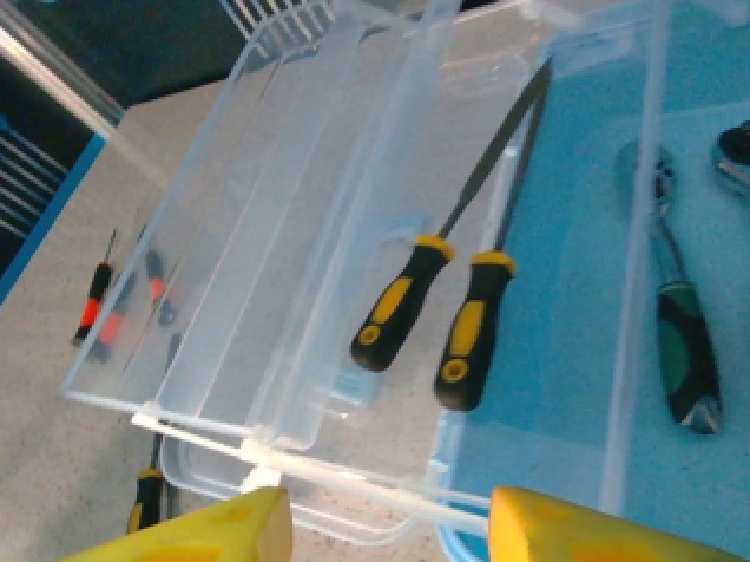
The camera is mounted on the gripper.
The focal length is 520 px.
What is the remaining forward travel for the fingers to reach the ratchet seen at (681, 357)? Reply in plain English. Roughly 114 mm.
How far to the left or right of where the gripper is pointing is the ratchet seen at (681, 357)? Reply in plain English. Approximately 120 mm right.
